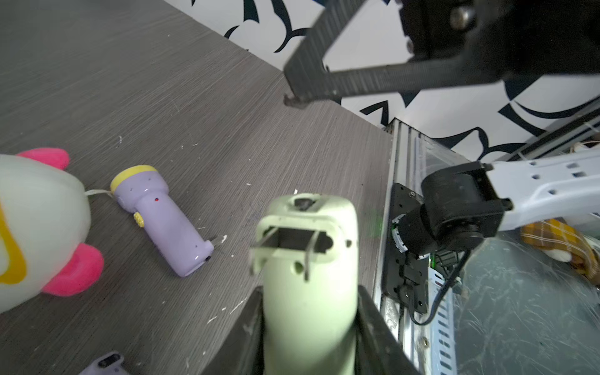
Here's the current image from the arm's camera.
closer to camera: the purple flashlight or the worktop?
The purple flashlight
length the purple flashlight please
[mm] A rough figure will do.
127 millimeters
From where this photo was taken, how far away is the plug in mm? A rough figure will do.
61 millimeters
